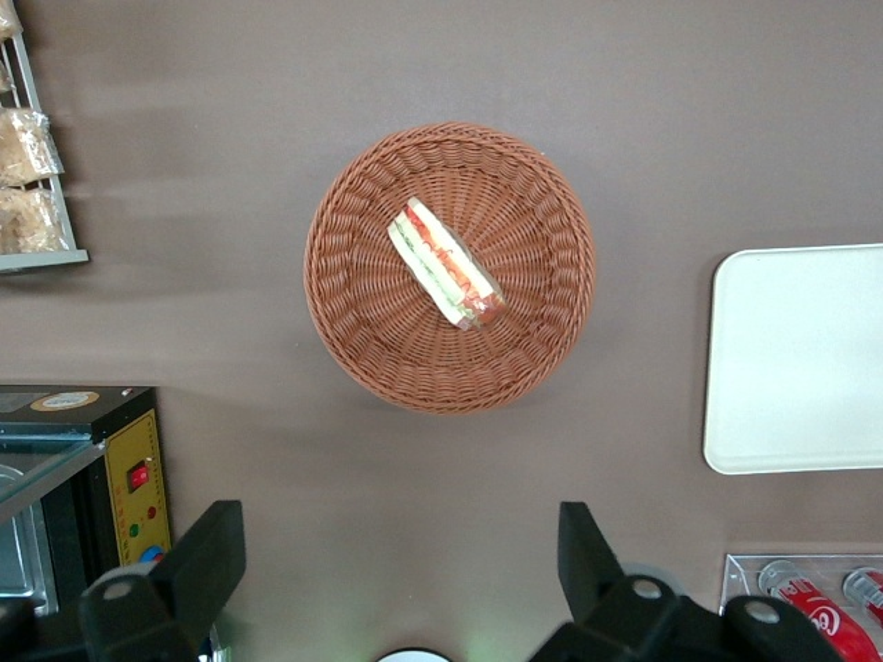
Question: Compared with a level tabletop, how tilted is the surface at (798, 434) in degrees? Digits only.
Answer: 0

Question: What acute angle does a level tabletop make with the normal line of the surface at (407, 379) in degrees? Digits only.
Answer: 38

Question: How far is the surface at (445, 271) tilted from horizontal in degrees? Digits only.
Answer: 44

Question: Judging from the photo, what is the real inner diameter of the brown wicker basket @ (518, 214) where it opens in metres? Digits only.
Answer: 0.27

